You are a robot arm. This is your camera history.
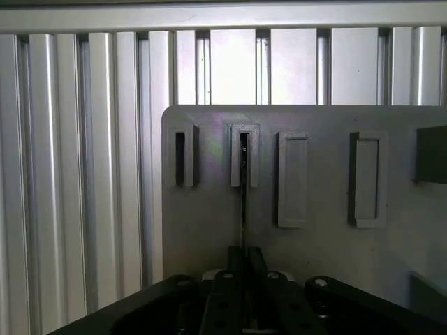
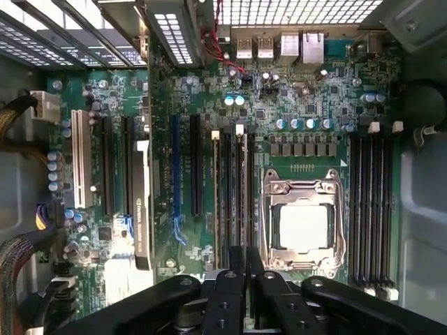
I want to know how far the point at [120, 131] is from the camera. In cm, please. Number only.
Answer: 24.8
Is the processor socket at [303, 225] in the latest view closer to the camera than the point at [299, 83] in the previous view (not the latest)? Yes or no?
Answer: No
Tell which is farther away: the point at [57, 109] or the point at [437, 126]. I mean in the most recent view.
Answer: point at [57, 109]
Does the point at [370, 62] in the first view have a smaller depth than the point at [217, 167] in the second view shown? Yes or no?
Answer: Yes
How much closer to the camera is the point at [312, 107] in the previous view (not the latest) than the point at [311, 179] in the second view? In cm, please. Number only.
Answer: 7.5
